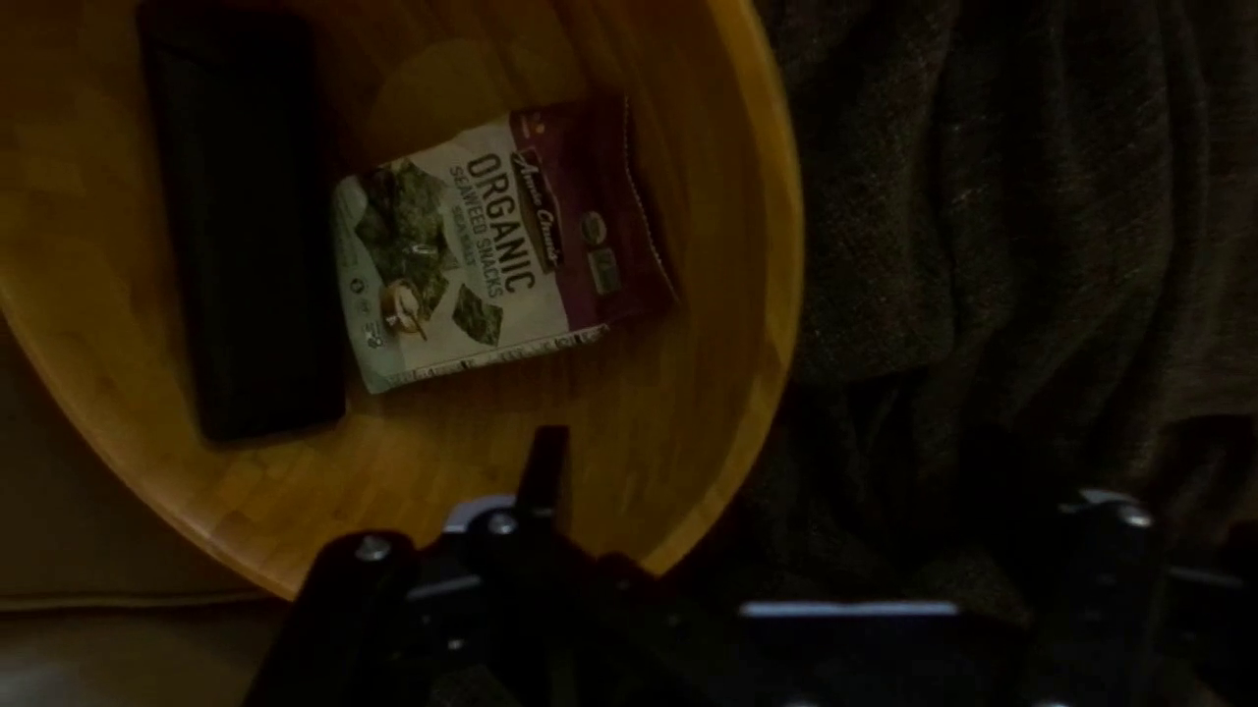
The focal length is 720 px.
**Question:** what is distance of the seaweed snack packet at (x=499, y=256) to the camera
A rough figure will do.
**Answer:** Approx. 0.28m.

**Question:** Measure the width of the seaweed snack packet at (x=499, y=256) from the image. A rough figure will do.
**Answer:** Approx. 0.09m.

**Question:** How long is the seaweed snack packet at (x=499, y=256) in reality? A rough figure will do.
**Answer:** Approx. 0.13m.

